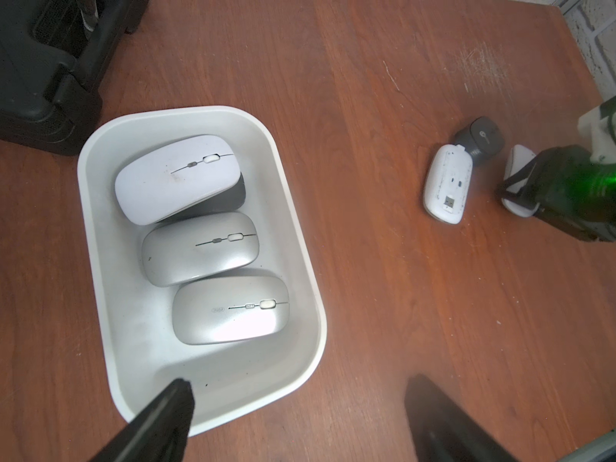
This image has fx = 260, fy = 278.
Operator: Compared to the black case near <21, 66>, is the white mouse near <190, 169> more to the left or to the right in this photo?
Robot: right
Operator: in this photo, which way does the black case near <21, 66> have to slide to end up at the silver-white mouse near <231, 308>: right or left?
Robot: right
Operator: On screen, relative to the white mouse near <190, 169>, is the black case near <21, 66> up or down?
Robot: up
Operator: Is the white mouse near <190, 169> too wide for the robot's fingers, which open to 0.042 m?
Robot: yes
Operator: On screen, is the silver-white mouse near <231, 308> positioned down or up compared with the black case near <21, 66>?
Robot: down
